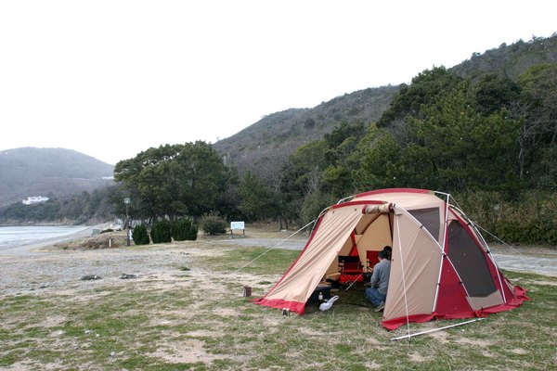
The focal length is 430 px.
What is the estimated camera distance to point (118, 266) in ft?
45.6

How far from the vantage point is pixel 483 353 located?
188 inches

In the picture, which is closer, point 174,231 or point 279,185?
point 174,231

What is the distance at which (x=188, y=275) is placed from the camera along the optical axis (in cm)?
1147

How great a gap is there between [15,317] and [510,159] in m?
18.2

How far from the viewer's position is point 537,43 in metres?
41.4

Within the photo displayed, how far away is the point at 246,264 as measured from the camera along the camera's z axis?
42.6ft

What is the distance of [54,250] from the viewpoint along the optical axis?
2577 centimetres

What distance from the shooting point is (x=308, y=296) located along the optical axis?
6.81 meters

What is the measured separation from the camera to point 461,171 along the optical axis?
1755 cm

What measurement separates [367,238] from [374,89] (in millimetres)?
72799

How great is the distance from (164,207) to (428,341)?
34208 mm

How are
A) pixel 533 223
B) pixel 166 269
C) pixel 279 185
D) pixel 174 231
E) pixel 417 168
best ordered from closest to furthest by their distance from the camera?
pixel 166 269 → pixel 533 223 → pixel 417 168 → pixel 174 231 → pixel 279 185

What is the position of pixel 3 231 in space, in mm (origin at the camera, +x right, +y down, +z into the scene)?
(-43178, 7208, 67875)

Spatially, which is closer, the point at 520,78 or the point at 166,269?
the point at 166,269

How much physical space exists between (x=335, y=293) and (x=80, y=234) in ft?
154

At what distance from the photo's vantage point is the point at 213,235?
2880cm

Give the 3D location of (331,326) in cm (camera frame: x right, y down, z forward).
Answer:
(74, 197, 604)

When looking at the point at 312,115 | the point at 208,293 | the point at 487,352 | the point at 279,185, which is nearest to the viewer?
the point at 487,352

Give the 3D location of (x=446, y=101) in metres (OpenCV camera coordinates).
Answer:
(7.15, -3.58, 18.45)

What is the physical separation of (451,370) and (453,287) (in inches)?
92.9

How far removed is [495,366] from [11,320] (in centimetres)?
697

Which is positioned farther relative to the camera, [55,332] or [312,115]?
[312,115]
